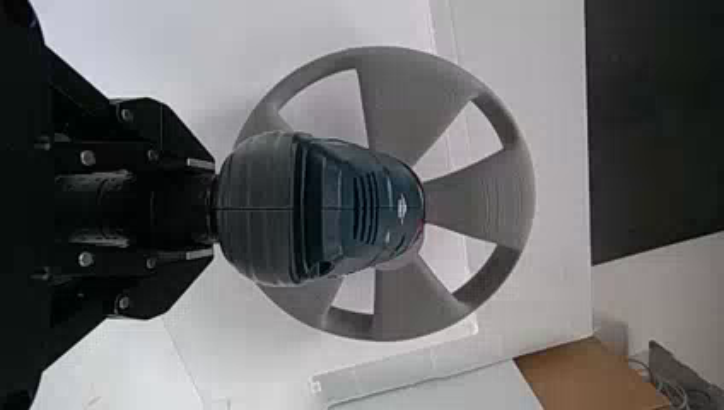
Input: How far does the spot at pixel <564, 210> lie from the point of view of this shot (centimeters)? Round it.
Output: 112 cm
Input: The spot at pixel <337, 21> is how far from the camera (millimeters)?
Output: 383 mm
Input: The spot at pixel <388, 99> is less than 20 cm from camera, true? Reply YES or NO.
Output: NO
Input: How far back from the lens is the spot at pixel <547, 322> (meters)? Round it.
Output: 1.23 m
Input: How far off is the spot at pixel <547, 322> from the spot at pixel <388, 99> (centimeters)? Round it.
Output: 121 cm
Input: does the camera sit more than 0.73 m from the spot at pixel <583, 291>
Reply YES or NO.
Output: YES
